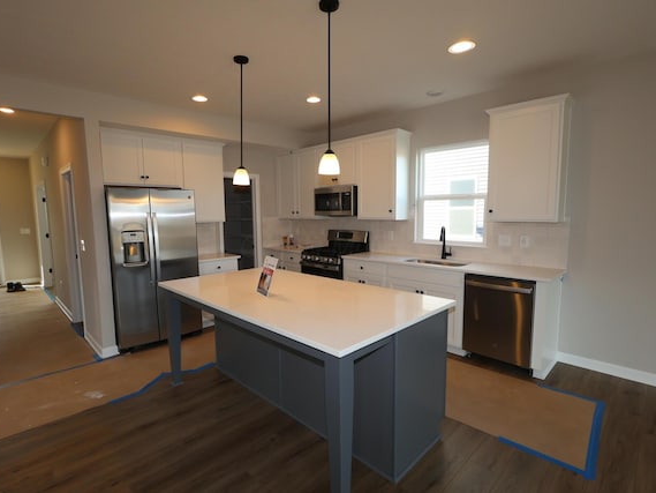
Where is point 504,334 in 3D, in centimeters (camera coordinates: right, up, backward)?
(154, -77, -317)

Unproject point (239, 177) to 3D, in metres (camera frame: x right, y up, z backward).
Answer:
(-0.74, 0.57, -2.91)

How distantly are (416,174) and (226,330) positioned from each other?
2.77 metres

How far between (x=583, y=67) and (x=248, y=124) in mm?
3488

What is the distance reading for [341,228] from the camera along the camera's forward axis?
16.8 ft

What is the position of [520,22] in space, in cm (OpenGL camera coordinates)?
(120, 140, -226)

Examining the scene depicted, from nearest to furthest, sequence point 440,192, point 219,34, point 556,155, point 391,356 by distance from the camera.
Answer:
point 391,356 < point 219,34 < point 556,155 < point 440,192

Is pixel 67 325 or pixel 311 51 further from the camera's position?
pixel 67 325

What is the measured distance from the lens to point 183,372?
10.5ft

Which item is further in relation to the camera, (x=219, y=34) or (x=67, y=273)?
(x=67, y=273)

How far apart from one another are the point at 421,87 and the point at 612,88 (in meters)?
1.52

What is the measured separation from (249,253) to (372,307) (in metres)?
3.68

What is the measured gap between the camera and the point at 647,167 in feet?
9.53

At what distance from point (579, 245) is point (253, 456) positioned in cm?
318

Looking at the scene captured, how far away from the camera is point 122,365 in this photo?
3374mm

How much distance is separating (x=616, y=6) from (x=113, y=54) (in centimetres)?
327

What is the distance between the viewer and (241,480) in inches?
76.8

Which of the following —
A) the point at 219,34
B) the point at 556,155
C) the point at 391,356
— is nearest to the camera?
the point at 391,356

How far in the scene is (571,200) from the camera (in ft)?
10.7

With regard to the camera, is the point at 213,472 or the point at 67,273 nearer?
the point at 213,472

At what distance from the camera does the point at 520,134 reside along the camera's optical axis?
321 cm

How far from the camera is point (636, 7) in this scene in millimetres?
2155

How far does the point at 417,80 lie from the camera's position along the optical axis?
3241 mm
